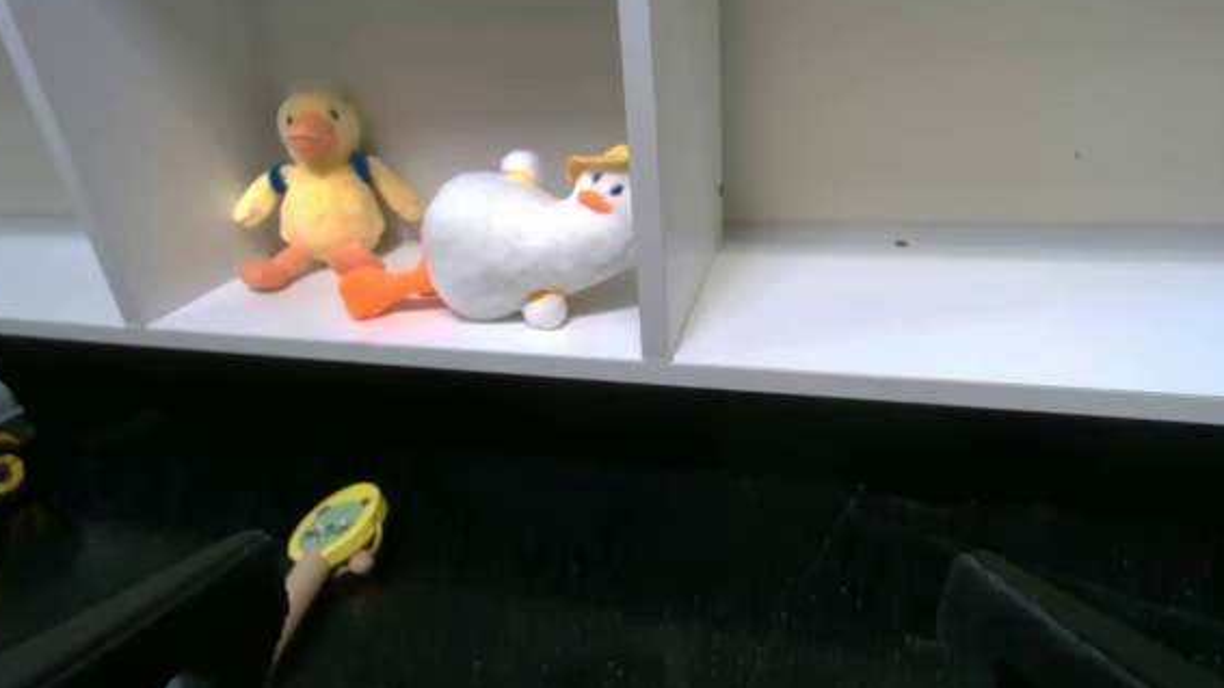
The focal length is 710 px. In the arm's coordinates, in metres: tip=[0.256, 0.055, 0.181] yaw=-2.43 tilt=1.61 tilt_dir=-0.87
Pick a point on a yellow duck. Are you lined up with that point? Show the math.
Yellow duck: pixel (329, 184)
Spot straight below the gripper: below the picture
Error right in the picture ≈ -0.196 m
Error up in the picture ≈ 0.372 m
Picture right, in the arm's axes = (cos(yaw), sin(yaw)) = (cos(-2.43), sin(-2.43)) = (-0.757, -0.653)
Picture up, in the arm's axes = (-sin(yaw), cos(yaw)) = (0.653, -0.757)
Move = error right · picture right + error up · picture up = -0.196 · (-0.757, -0.653) + 0.372 · (0.653, -0.757) = (0.391, -0.154) m
New position = tip + move = (0.256, 0.055) + (0.391, -0.154) = (0.647, -0.099) m
Length of the move = √(0.391² + (-0.154)²) = 0.420 m
Lined up (within 0.02 m)? 0.420 ≥ 0.02, so no
